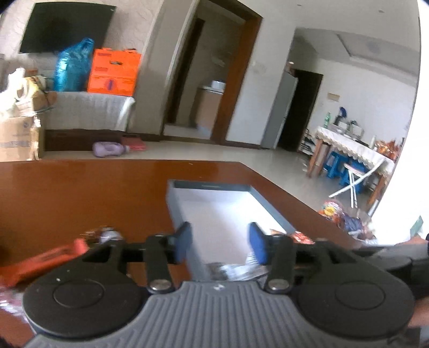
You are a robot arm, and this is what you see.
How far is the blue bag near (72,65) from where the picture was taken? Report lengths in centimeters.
About 108.7 cm from the camera.

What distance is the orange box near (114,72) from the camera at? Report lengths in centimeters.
Looks like 130.3 cm.

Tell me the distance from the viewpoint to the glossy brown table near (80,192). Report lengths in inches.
11.5 in from the camera.

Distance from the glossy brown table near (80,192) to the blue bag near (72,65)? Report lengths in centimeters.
approx 155.8 cm

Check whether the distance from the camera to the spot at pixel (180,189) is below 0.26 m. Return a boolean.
false

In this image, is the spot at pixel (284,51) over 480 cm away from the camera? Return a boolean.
false

